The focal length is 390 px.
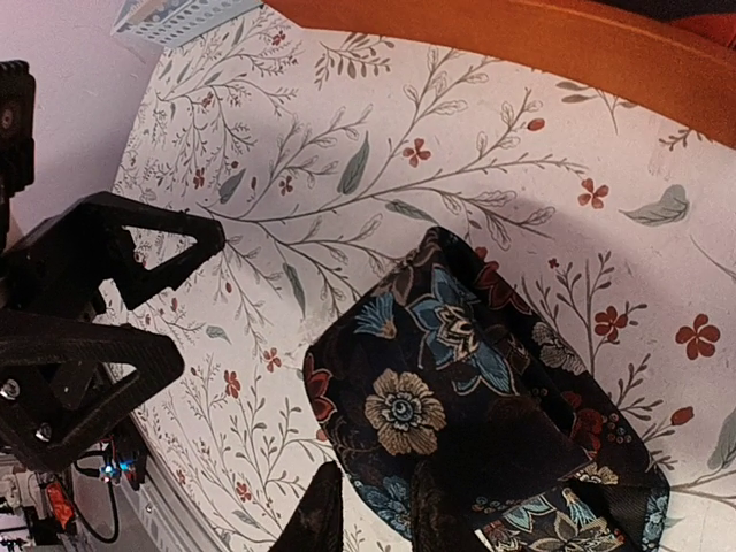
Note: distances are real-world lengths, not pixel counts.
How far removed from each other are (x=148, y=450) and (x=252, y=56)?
14.56 inches

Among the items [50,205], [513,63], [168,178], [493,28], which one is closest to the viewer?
[493,28]

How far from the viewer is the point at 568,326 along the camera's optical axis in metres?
0.135

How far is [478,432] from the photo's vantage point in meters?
0.093

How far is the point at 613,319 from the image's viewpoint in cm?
12.5

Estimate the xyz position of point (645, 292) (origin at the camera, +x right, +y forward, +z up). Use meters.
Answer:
(0.101, 0.119, -0.007)

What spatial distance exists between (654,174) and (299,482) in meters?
0.234

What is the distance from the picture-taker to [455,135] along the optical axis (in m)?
0.168

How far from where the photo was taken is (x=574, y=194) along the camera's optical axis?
0.451 feet

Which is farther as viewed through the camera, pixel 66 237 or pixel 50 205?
pixel 50 205

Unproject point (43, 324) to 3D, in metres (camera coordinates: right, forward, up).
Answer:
(-0.100, 0.091, -0.016)

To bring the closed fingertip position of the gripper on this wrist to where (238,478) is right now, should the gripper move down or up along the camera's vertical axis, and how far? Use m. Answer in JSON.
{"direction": "down", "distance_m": 0.089}

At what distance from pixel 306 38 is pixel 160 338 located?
0.224m

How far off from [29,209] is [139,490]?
39.3cm

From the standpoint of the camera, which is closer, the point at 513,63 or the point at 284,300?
the point at 513,63

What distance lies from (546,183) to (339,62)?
0.479 ft

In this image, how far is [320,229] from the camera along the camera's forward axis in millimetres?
209

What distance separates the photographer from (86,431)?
10.3cm

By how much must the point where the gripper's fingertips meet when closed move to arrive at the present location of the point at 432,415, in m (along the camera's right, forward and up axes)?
(0.016, 0.007, 0.014)

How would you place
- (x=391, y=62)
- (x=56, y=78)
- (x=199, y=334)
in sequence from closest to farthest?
1. (x=391, y=62)
2. (x=199, y=334)
3. (x=56, y=78)

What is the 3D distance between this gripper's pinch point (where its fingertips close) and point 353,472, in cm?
2.0

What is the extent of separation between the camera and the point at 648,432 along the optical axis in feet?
0.367

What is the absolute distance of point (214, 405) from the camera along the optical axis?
0.832 ft

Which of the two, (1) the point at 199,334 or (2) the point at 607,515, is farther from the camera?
(1) the point at 199,334

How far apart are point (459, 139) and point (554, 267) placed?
71mm

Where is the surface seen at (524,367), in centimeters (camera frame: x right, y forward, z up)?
(5.7, 13.4, -3.4)

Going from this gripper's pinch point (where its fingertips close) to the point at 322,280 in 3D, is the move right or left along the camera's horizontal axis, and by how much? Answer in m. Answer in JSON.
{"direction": "left", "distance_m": 0.026}
